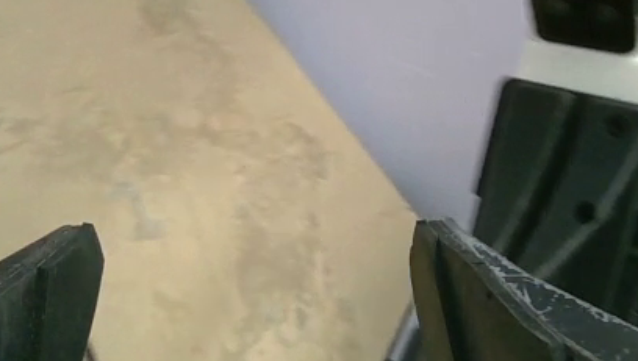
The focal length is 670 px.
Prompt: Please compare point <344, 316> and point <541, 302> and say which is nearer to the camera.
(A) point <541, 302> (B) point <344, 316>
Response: (A) point <541, 302>

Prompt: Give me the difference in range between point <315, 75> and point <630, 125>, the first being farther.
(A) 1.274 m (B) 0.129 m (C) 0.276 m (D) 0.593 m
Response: (D) 0.593 m

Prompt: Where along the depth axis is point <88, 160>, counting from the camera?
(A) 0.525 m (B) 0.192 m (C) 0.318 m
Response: (A) 0.525 m

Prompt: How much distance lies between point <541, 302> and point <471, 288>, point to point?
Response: 0.016 m

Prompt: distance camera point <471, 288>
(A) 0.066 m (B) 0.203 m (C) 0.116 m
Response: (C) 0.116 m

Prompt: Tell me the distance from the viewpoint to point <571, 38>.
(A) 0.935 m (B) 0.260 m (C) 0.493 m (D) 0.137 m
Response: (B) 0.260 m

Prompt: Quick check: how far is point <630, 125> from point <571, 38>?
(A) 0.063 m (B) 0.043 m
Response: (B) 0.043 m

